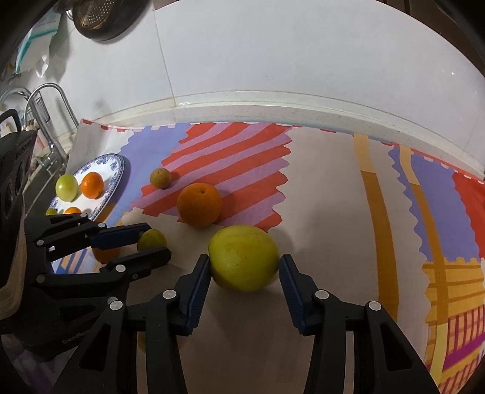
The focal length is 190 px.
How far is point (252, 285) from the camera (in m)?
0.110
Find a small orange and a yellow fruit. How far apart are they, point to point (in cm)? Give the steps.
Small orange: pixel (199, 203), depth ≈ 15.8 cm
Yellow fruit: pixel (245, 256), depth ≈ 10.9 cm
Difference in the image plane ≈ 5.1 cm
Depth difference = 15.8 - 10.9 = 4.9 cm
Straight-line distance = √(difference in the image plane² + depth difference²) = √(5.1² + 4.9²) = 7.1 cm
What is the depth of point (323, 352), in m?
0.044
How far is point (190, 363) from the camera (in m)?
0.102
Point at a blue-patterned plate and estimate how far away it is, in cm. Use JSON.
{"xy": [110, 166], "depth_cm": 26.4}
